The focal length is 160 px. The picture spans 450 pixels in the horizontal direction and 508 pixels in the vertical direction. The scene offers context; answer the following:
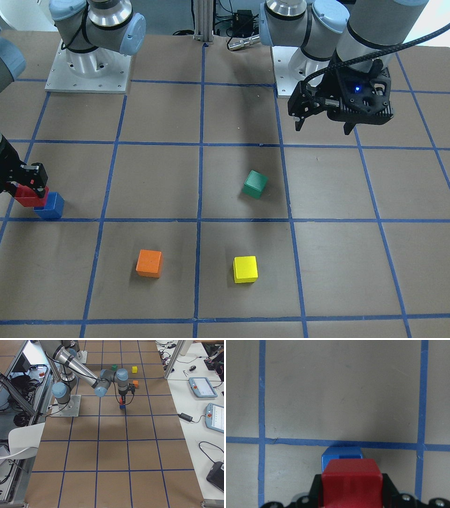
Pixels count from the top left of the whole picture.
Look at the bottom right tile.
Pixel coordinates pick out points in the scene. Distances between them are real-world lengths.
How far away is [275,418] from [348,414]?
0.112 metres

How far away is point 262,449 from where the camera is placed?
0.253 meters

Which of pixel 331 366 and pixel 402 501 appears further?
pixel 331 366

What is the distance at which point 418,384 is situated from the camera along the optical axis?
232 millimetres

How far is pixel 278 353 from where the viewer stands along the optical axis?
0.806 ft

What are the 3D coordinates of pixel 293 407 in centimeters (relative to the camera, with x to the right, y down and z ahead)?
(-6.9, -2.5, 24.7)

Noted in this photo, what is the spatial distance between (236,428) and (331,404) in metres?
0.155

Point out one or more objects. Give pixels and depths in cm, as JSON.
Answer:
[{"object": "red block", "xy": [352, 480], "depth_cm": 13.3}, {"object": "blue block", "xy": [341, 452], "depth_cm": 20.4}]

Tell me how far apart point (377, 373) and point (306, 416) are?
0.404ft

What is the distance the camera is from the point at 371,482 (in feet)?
0.431

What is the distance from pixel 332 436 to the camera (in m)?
0.244

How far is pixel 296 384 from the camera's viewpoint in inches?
9.66

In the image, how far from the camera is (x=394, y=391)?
0.771 feet

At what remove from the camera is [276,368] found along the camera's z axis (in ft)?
0.810

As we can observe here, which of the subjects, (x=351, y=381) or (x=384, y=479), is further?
(x=351, y=381)

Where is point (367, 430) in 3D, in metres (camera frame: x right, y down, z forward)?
(0.042, 0.010, 0.240)

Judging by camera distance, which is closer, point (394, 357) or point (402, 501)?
point (402, 501)

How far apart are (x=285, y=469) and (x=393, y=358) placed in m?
0.231
